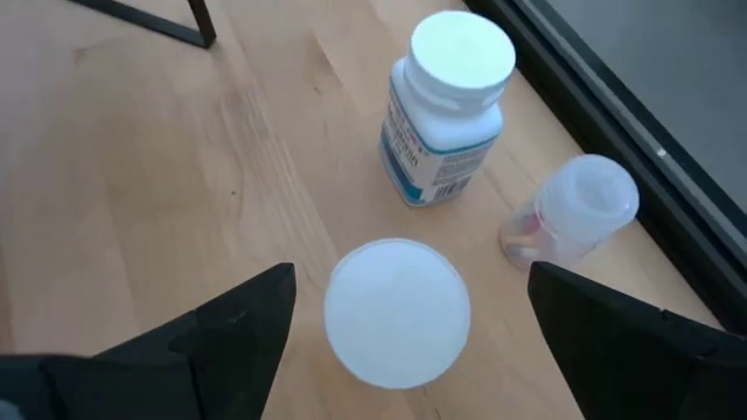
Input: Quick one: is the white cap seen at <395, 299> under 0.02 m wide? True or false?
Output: false
